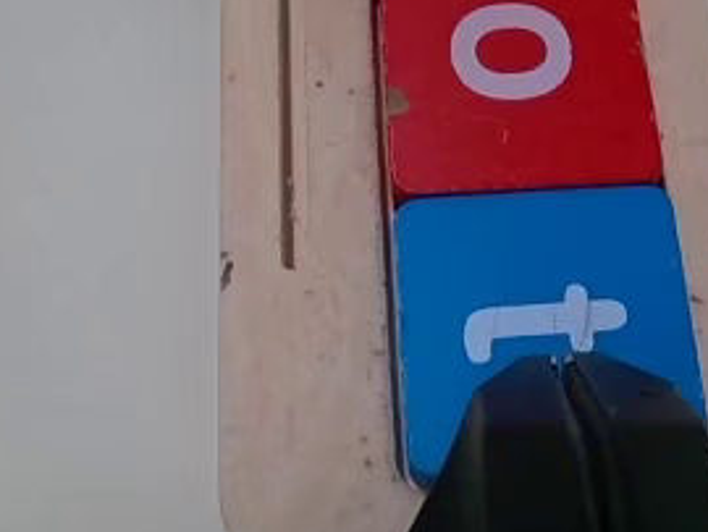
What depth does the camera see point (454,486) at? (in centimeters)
The camera is 8cm from point (454,486).

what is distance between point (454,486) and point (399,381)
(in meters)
Roughly 0.04m.

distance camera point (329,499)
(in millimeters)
About 116mm from the camera.

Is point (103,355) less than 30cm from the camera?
yes

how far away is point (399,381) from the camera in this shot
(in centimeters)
About 12cm from the camera.

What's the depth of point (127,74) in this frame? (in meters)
Close to 0.14m.

